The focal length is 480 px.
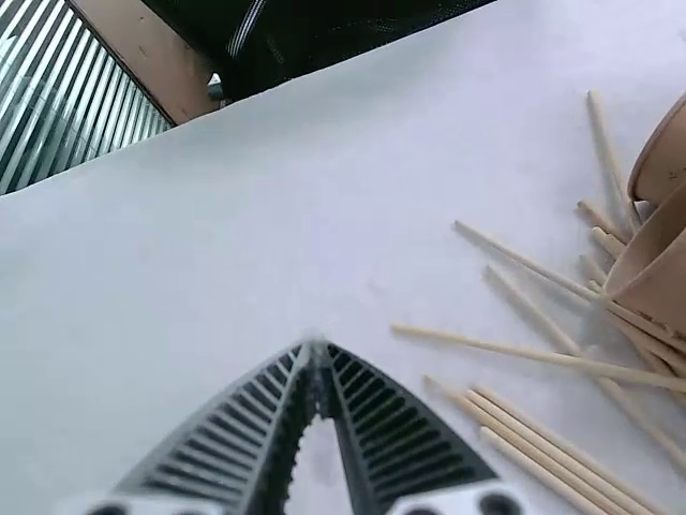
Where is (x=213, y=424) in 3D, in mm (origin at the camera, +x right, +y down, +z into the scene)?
(-26, 33, 97)

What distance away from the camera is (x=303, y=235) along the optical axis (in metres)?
0.353

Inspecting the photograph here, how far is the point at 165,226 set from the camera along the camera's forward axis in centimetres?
41.5

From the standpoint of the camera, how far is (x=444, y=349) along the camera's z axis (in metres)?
0.267

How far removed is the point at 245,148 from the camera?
17.23 inches

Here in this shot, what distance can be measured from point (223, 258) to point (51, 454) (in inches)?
6.76

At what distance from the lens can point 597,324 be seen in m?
0.247

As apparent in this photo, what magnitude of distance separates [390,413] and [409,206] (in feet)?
0.801

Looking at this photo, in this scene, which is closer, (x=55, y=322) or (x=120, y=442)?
(x=120, y=442)

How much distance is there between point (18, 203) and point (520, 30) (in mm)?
526

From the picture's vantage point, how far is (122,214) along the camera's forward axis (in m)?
0.447

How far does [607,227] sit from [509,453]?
13.7cm

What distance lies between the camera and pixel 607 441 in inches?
8.56

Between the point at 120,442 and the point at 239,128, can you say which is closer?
the point at 120,442

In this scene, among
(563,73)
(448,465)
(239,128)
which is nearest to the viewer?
(448,465)

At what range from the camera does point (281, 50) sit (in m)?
0.649

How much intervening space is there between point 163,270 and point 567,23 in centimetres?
37.4

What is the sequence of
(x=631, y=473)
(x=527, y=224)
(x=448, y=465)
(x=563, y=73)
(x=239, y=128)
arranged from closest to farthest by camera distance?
1. (x=448, y=465)
2. (x=631, y=473)
3. (x=527, y=224)
4. (x=563, y=73)
5. (x=239, y=128)

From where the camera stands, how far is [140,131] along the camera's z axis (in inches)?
41.70

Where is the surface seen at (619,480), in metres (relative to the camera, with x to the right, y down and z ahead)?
(0.118, 0.095, 0.208)

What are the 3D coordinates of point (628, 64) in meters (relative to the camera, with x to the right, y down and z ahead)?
(0.198, -0.135, 0.337)

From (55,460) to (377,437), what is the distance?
1.019 feet

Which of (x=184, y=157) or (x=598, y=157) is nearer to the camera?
(x=598, y=157)
